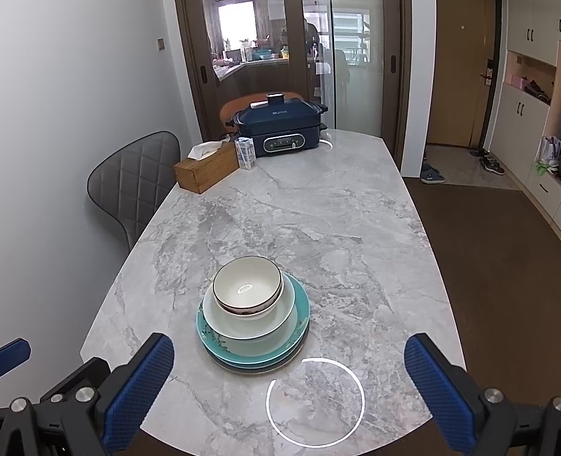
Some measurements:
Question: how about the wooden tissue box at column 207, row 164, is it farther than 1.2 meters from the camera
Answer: No

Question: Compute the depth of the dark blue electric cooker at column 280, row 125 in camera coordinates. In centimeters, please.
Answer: 95.9

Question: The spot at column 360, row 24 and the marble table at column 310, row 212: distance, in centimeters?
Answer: 183.7

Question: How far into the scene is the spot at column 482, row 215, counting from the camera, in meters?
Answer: 1.879

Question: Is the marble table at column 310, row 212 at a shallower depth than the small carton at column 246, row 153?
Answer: Yes

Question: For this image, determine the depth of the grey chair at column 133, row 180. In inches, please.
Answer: 41.8

